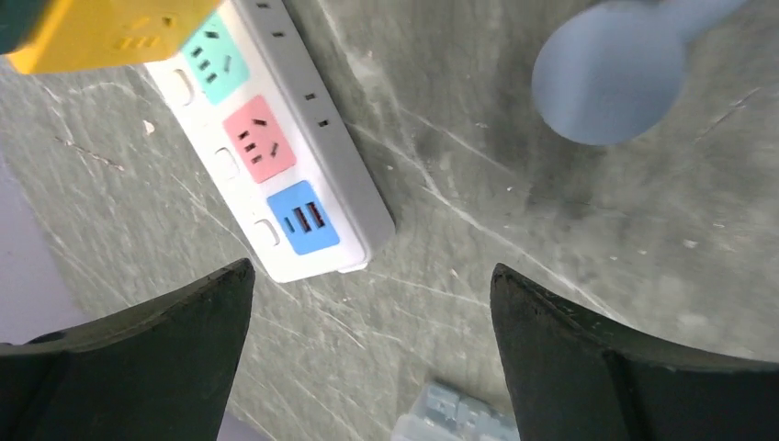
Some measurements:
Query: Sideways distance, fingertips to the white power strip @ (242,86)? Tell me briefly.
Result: 2.4 in to the left to line up with the white power strip @ (242,86).
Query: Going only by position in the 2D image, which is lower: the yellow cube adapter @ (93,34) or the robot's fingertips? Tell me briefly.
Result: The robot's fingertips are lower in the 2D image.
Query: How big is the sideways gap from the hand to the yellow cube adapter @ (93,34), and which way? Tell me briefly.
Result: Maybe 3.8 in to the left.
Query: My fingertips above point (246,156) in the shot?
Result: No.
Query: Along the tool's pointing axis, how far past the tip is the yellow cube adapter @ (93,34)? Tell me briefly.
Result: About 2.1 in along the axis.
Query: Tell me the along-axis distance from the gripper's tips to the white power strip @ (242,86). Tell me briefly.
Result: 3.0 in forward.
